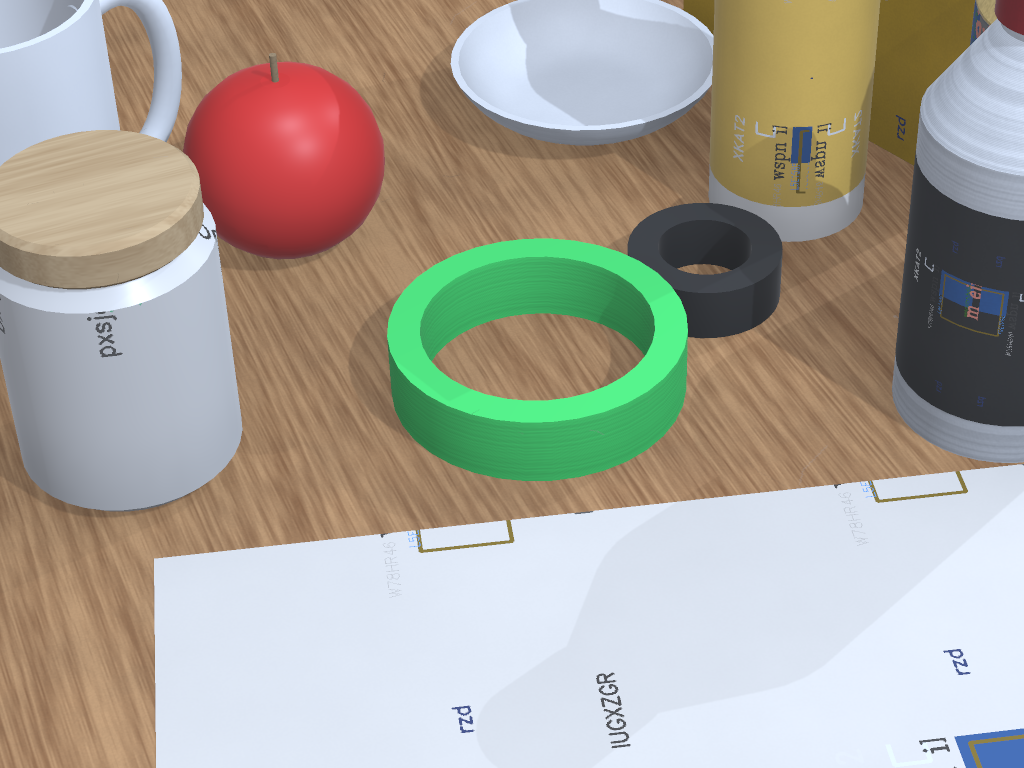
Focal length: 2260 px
Say the depth of the bowl @ <584, 68>. Measure in inches. Number only. 35.0
Say the depth of the jar @ <114, 321>. Measure in inches. Number only. 25.5
Say the depth of the spot at <617, 47>. Measure in inches. Number only. 35.3
Say the depth of the spot at <566, 590>. Measure in inches. Number only. 26.3
